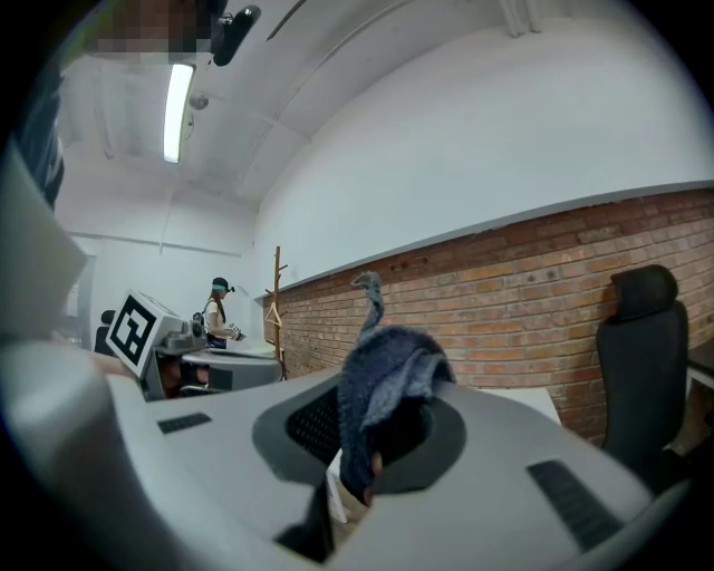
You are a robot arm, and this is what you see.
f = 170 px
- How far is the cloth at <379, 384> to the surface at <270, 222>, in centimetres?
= 255.1
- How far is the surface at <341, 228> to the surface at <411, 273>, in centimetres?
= 52.8
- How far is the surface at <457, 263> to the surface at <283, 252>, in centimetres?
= 158.6
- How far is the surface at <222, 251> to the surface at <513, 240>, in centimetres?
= 331.9
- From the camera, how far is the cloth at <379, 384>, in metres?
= 0.070
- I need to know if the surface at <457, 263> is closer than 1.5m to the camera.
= yes
